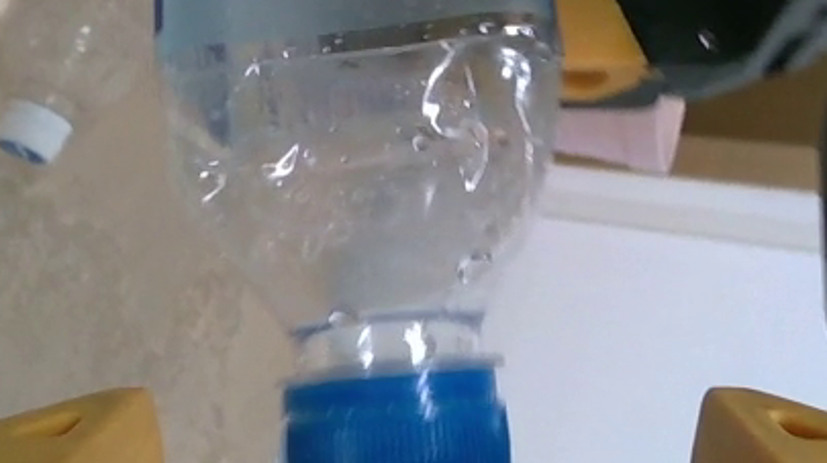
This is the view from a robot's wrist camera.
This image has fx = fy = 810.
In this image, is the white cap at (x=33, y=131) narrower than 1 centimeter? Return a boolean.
False
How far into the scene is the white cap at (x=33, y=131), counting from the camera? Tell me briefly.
Around 37.3 centimeters.
